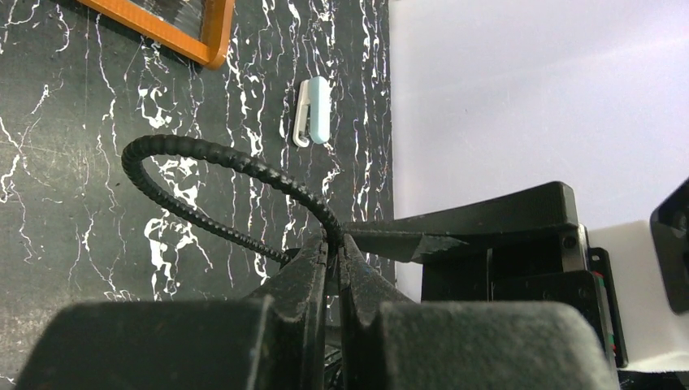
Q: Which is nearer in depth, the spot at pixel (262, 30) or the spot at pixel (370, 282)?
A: spot at pixel (370, 282)
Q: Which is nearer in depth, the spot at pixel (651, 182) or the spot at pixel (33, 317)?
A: spot at pixel (33, 317)
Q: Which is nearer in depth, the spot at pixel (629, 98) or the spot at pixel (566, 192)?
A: spot at pixel (566, 192)
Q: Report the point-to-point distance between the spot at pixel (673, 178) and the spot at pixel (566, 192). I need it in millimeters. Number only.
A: 576
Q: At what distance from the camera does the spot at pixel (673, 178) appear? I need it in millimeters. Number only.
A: 542
